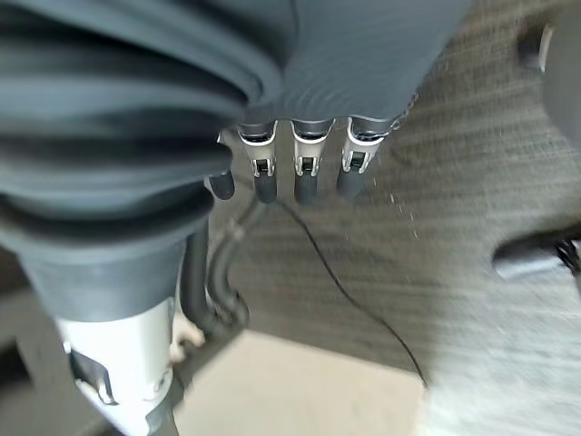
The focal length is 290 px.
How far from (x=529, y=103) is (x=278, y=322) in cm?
86.1

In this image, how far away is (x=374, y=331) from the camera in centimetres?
80.9

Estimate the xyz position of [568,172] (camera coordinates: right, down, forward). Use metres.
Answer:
(0.499, -0.107, 0.484)

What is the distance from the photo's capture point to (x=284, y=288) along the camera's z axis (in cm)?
94.2

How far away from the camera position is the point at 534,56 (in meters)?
0.458

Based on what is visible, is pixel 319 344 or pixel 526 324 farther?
pixel 319 344

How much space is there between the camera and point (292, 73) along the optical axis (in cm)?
7.8

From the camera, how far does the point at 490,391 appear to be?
690 millimetres

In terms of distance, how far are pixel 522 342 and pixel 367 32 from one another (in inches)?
31.41

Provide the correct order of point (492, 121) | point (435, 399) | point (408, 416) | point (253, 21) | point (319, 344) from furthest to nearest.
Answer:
point (319, 344), point (435, 399), point (408, 416), point (492, 121), point (253, 21)

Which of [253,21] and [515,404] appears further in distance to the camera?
[515,404]

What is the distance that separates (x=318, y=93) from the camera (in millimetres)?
90

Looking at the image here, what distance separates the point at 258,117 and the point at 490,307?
2.394 ft

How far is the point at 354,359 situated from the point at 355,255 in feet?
1.001

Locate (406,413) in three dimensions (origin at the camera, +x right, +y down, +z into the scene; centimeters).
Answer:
(28.7, 39.4, 63.7)

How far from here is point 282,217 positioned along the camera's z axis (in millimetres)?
846

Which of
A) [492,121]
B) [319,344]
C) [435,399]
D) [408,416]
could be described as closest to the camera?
[492,121]

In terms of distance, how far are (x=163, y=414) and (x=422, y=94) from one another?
2.158ft

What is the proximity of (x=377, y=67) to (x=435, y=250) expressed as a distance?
0.662 m

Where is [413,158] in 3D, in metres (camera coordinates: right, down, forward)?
(0.290, -0.160, 0.607)

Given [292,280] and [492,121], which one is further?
[292,280]

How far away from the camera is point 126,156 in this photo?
47mm

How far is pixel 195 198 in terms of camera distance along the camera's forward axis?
66 millimetres
